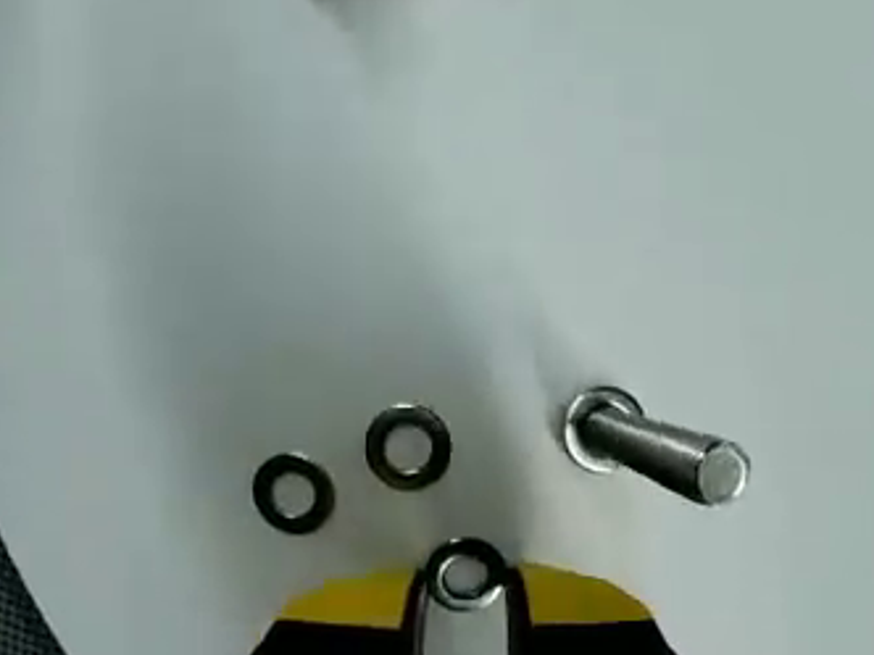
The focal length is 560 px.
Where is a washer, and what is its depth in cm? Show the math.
Location: (404, 416)
Edge pixels: (367, 448), (451, 448)
Size in pixels = 451 - 367 = 84 px
Actual size ≈ 1.9 cm
Distance = focal length * actual size / size in pixels = 560 * 1.9 / 84 = 12.7 cm
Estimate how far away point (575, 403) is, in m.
0.125
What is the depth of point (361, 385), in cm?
12.6
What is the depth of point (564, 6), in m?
0.132
